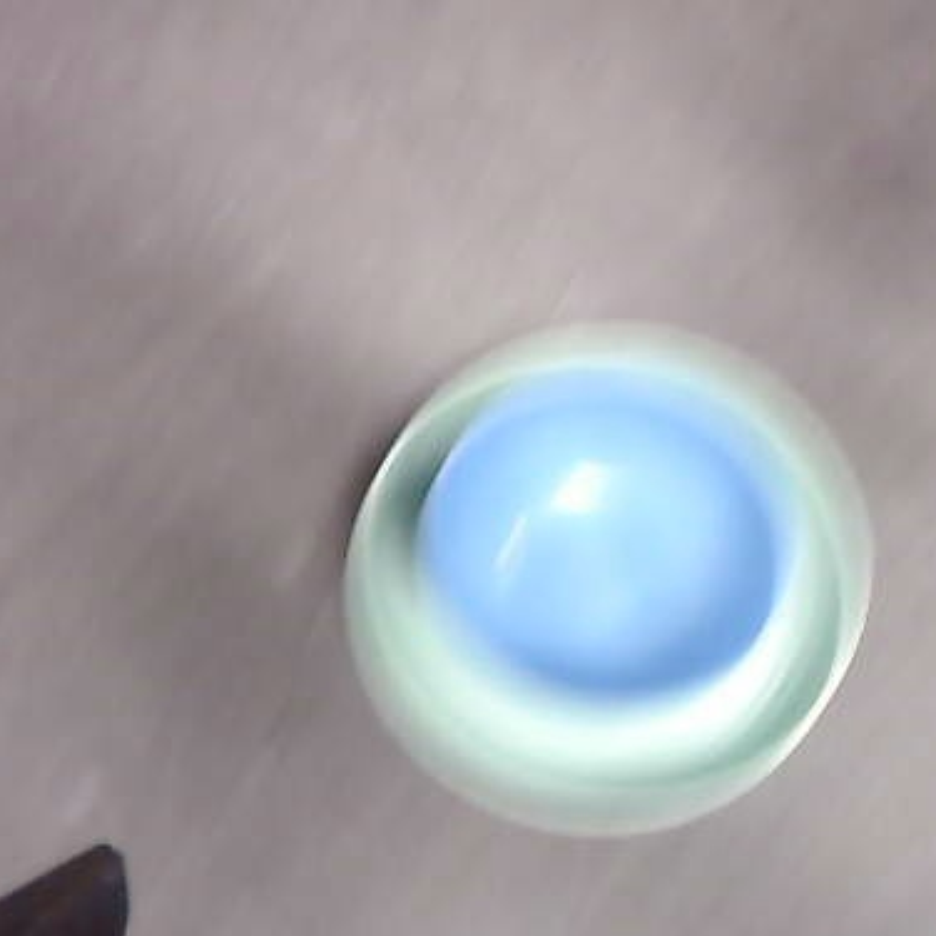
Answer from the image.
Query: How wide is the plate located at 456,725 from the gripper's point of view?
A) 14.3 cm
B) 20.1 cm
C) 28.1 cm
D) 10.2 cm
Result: B
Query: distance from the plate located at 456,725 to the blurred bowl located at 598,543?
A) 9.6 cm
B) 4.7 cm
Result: A
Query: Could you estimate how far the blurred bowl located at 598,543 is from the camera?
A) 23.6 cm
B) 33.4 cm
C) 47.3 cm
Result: C
